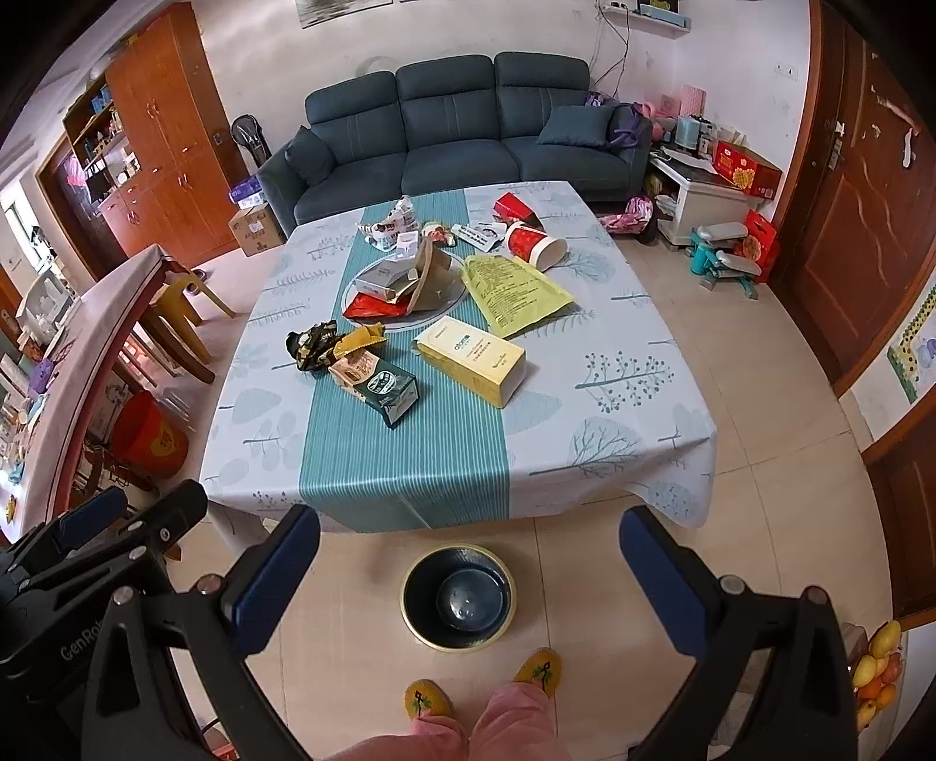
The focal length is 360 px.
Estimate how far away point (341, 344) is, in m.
0.397
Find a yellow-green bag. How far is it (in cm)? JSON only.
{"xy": [515, 287], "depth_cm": 45.4}
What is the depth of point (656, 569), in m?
0.088
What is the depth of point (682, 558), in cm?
8.1
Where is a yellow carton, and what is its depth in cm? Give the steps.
Location: (474, 357)
Edge pixels: (455, 380), (486, 332)
Span in pixels = sqrt((486 - 455)^2 + (380 - 332)^2) = 57 px
Physical span: about 6.3 cm
Distance = focal length * physical span / span in pixels = 360 * 6.3 / 57 = 39.8 cm
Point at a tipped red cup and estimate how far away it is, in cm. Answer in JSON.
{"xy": [536, 243], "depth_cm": 47.0}
